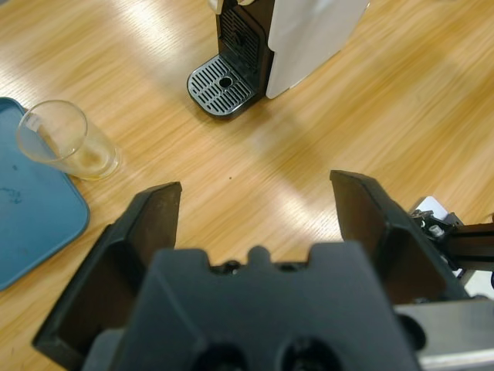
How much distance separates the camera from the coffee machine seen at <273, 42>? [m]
about 0.243 meters

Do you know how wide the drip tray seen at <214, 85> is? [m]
about 0.085 meters

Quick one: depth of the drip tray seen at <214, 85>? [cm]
about 33.0 centimeters

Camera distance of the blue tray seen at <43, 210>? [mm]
about 298 millimeters

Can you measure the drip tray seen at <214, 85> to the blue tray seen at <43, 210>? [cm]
about 28.6 centimeters

